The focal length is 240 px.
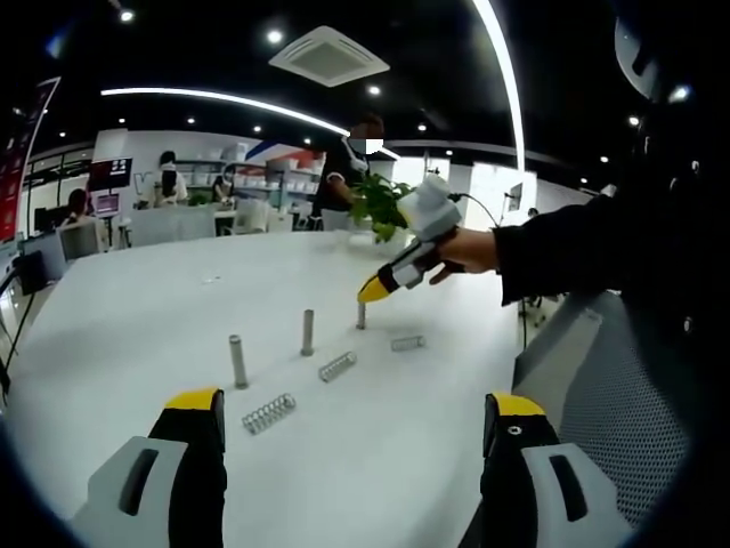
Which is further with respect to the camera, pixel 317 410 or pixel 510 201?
pixel 510 201

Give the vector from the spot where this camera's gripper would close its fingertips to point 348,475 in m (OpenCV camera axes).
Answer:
(-0.012, 0.084, 0.023)

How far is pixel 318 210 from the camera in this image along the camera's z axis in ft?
5.005

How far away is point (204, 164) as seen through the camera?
11.494 ft

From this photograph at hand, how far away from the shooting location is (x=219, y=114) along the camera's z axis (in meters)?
3.186

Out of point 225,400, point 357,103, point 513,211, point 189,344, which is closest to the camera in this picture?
point 225,400

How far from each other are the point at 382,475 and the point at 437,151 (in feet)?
18.885

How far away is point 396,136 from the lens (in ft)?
14.589

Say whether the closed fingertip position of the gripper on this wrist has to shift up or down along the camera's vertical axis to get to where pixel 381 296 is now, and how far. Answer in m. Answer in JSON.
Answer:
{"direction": "up", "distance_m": 0.041}

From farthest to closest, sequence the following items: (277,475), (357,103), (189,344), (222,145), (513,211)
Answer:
(222,145) > (357,103) > (513,211) > (189,344) > (277,475)

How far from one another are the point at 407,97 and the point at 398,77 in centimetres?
57.1

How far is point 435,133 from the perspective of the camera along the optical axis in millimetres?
3951

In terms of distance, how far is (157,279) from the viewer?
42.1 cm

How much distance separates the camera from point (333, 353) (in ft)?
0.980

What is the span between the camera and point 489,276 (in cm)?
91.3

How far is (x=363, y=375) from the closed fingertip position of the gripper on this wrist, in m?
0.155

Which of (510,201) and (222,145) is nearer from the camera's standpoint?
(510,201)

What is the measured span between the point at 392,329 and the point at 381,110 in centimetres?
437.5

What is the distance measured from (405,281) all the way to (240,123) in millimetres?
5105

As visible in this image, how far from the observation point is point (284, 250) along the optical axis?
854mm

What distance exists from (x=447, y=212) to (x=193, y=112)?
5.177 meters

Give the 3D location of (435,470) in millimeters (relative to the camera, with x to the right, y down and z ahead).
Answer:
(60, 151, 144)

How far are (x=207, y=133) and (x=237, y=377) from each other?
5.120 metres

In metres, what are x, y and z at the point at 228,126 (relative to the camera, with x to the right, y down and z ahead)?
(-2.556, -3.058, 3.441)

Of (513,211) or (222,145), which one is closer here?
(513,211)

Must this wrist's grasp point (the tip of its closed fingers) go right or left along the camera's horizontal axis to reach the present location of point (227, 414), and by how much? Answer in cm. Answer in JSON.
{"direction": "left", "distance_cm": 12.2}

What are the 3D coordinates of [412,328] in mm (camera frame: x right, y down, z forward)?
(87, 74, 393)
